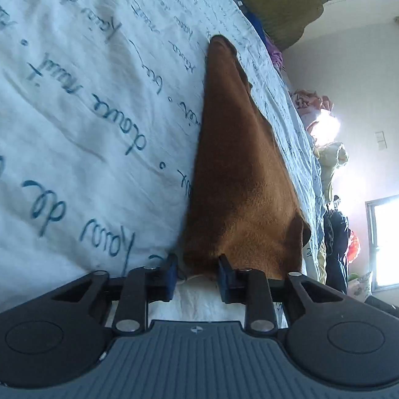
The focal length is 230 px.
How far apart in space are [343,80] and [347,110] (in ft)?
1.037

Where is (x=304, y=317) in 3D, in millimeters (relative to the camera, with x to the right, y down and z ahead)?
(34, 37, 60)

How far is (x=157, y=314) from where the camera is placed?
122 millimetres

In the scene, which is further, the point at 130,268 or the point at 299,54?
the point at 299,54

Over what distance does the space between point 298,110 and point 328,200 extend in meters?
0.436

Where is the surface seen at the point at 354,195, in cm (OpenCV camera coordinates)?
(154.1, -6.0, 188.9)

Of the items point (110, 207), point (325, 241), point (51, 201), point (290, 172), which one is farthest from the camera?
point (325, 241)

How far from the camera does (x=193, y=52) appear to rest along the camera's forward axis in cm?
22.7

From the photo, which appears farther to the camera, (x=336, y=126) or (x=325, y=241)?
(x=336, y=126)

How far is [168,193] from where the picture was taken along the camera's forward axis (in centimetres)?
15.4

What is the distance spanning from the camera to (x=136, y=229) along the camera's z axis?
0.412ft

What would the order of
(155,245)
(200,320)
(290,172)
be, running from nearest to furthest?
1. (155,245)
2. (200,320)
3. (290,172)

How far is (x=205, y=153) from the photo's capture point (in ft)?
0.628

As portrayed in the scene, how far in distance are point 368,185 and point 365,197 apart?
134 millimetres

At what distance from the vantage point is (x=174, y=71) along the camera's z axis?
0.188 meters

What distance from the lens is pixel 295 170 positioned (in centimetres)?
54.0

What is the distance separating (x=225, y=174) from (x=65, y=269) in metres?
0.136

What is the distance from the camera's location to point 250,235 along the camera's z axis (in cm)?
18.5

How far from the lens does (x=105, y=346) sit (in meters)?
0.049

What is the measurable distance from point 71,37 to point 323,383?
0.194 metres

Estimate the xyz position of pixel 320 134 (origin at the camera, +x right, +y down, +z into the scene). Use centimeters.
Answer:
(56.3, -31.0, 93.4)

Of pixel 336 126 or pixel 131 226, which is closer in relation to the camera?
pixel 131 226

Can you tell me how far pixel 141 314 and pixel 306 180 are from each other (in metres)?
0.617
